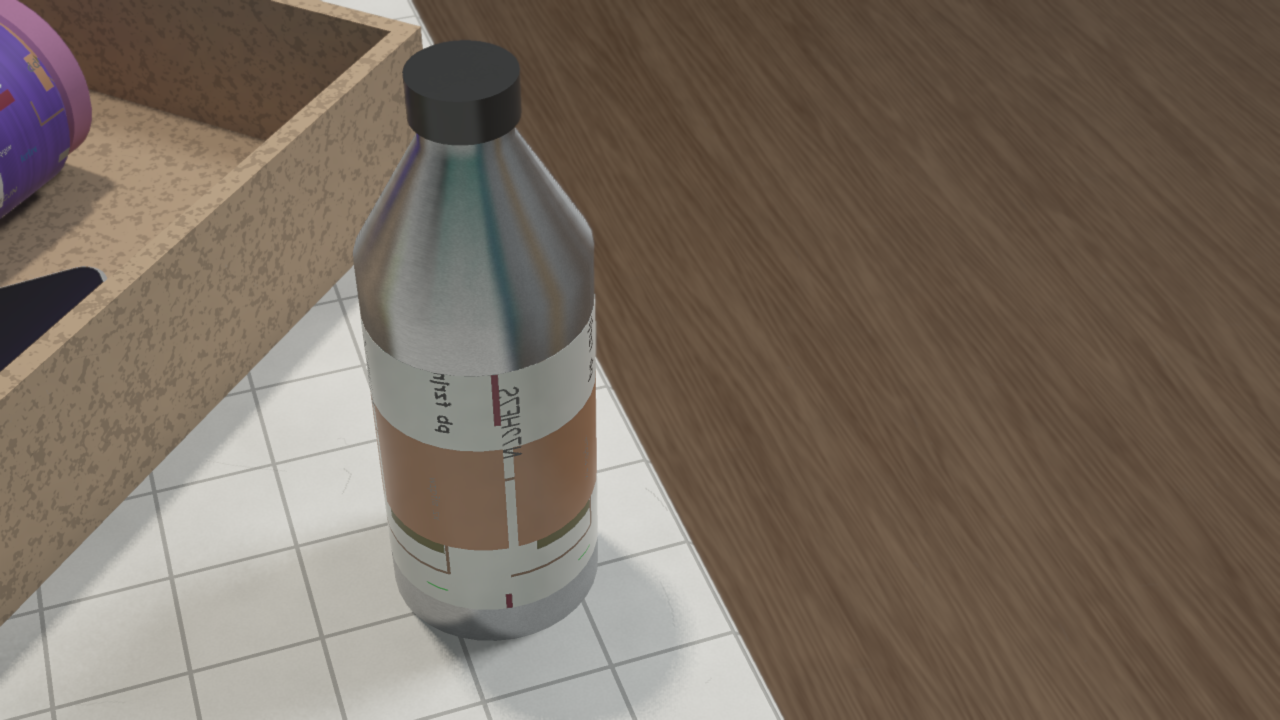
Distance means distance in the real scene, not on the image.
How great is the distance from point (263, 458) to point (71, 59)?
0.200 meters

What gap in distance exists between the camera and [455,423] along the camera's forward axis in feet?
1.520

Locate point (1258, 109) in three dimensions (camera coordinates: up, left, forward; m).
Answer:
(0.353, -0.873, 2.359)

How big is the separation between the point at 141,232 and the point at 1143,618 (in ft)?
4.074

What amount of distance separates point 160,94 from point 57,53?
0.261 feet

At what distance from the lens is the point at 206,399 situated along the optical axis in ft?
1.963

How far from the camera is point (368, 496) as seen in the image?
57.2 centimetres

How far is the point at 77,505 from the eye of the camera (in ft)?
1.791

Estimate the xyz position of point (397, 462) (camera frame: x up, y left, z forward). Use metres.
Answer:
(-0.030, 0.071, 0.487)

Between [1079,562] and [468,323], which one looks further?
[1079,562]

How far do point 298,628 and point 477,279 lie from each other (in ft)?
0.505

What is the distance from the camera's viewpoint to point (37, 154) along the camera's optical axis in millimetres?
656

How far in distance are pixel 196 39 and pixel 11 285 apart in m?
0.139

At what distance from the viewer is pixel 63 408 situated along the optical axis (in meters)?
0.525

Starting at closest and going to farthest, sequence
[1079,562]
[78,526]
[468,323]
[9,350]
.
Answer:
1. [468,323]
2. [78,526]
3. [9,350]
4. [1079,562]

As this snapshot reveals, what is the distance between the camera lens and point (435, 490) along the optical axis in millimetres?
484

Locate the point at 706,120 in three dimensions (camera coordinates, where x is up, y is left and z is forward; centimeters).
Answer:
(33.3, -9.3, 232.7)

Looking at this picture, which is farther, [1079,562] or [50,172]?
[1079,562]

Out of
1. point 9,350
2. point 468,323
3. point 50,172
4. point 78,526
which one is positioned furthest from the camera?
point 50,172

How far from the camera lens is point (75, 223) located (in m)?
0.683

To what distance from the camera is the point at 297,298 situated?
2.086 ft

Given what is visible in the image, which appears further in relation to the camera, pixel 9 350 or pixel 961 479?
pixel 961 479

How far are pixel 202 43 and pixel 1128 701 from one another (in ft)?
3.860
